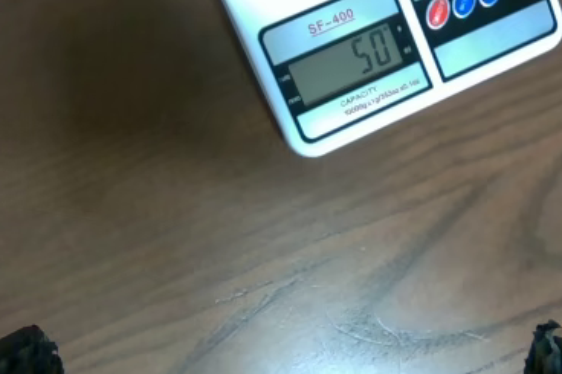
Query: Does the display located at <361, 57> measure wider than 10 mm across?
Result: Yes
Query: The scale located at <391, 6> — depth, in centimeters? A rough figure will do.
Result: 23 cm
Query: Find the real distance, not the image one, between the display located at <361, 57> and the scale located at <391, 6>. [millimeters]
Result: 27 mm
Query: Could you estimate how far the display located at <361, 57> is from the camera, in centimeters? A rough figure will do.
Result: 23 cm
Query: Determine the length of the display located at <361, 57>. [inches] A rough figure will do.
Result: 2 in
